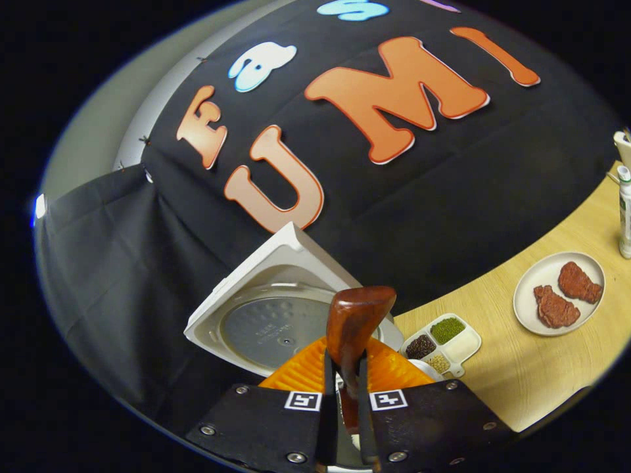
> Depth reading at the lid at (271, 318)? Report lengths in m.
Looking through the camera, the lid at (271, 318) is about 0.213 m away.
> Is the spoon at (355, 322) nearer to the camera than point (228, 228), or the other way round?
Between point (228, 228) and the spoon at (355, 322), the one closer to the camera is the spoon at (355, 322).
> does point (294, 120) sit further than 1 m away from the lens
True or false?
False.
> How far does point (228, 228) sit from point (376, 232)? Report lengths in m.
Between point (376, 232) and point (228, 228), the distance is 0.567 m.
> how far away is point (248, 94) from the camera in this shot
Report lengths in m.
From where the picture was taken, point (248, 94) is about 0.481 m away.
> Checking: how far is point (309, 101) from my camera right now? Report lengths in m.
The estimated depth of point (309, 101) from the camera is 0.433 m.
